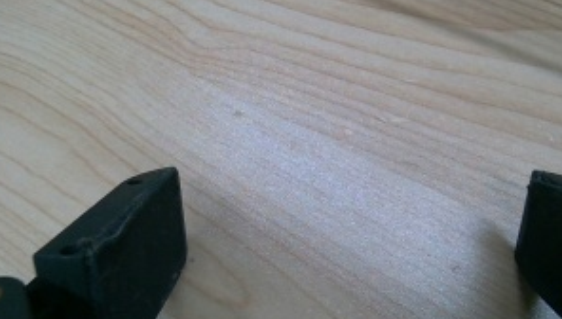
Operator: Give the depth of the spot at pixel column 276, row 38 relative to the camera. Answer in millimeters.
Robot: 135 mm.
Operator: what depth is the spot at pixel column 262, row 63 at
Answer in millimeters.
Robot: 130 mm.
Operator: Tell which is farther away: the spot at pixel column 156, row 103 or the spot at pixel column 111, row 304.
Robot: The spot at pixel column 156, row 103.
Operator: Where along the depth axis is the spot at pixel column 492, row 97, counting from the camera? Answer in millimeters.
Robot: 118 mm.
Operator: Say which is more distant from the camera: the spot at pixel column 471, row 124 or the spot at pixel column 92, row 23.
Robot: The spot at pixel column 92, row 23.
